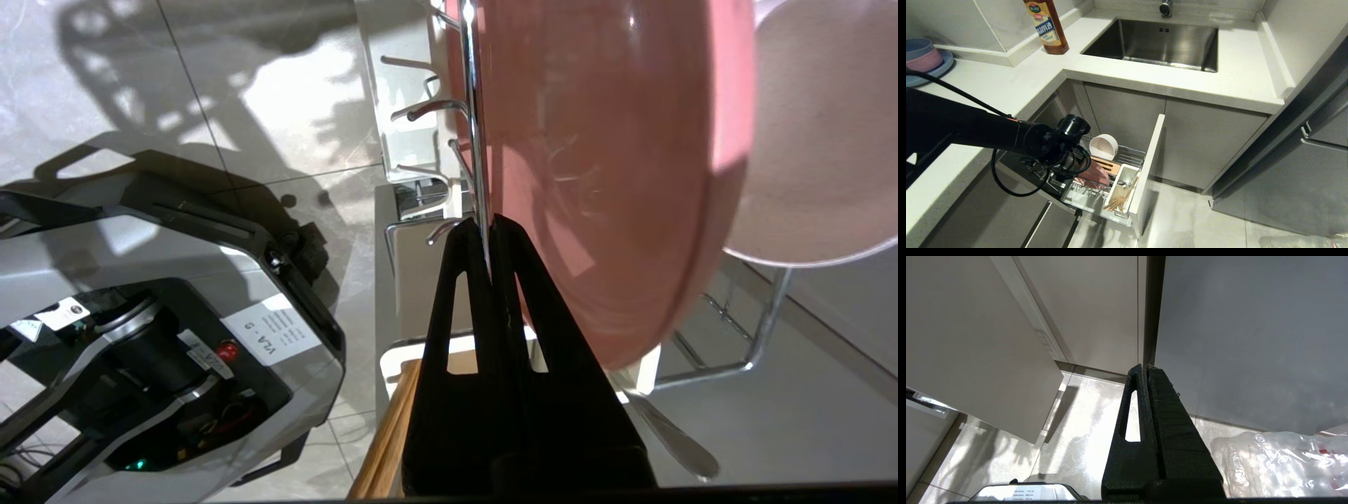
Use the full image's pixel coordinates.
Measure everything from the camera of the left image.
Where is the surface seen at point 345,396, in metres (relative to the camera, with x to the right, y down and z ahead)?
(-0.238, 0.319, 1.066)

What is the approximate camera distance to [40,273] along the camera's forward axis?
0.55 metres

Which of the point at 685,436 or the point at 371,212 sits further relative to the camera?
the point at 371,212

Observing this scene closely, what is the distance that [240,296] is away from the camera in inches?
23.33

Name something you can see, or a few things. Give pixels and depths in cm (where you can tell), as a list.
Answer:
- pink plate (602, 175)
- spoon (673, 437): 25.6 cm

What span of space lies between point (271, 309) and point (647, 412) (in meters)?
0.49

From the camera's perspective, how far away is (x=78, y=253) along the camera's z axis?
54.3 cm

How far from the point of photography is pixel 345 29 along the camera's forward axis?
68.3 cm

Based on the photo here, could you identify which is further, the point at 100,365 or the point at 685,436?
the point at 100,365

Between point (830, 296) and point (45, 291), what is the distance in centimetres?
82.2

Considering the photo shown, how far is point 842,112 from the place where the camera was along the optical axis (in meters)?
0.19

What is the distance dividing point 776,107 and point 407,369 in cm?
21.4

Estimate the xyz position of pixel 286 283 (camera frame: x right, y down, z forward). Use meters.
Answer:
(-0.218, 0.031, 0.614)

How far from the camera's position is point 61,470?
66.1 centimetres

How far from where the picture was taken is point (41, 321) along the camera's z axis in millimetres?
619

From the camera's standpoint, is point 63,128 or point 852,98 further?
point 63,128

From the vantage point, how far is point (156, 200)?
582mm

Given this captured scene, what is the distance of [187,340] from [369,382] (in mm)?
483
